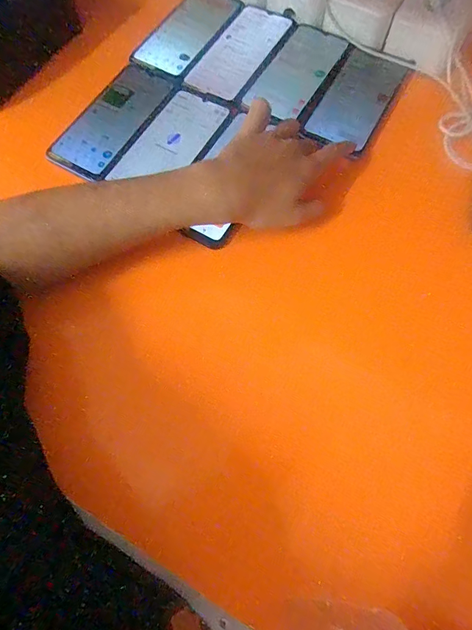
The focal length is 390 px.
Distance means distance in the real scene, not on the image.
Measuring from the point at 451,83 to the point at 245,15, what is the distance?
26.6cm

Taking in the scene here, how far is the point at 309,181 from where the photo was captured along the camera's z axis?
360 millimetres

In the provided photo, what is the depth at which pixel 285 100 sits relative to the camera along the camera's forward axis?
0.439m

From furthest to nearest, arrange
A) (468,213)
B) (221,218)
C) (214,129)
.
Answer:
(214,129) > (468,213) > (221,218)

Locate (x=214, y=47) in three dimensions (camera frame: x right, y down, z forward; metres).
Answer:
(-0.026, -0.331, 0.474)

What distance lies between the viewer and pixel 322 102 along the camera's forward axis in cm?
43.9

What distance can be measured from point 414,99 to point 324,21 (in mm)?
154

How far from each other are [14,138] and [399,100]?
477mm

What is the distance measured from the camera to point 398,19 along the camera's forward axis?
1.441 feet

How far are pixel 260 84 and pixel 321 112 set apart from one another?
0.079 m

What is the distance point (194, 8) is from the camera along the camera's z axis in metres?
0.499

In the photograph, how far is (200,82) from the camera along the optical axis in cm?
45.8

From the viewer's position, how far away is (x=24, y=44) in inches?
18.07

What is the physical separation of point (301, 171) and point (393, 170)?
0.417 feet

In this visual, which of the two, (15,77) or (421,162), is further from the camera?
(15,77)

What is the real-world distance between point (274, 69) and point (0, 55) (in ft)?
1.059

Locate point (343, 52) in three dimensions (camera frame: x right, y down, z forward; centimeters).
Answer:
(12.9, -31.6, 46.2)

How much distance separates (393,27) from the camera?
445 millimetres

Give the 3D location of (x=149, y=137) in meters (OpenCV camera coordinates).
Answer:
(-0.097, -0.201, 0.432)

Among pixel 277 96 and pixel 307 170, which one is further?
pixel 277 96

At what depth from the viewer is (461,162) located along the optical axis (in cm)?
41.0

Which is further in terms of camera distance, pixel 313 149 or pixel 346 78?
pixel 346 78

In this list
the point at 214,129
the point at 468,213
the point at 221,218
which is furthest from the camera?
the point at 214,129
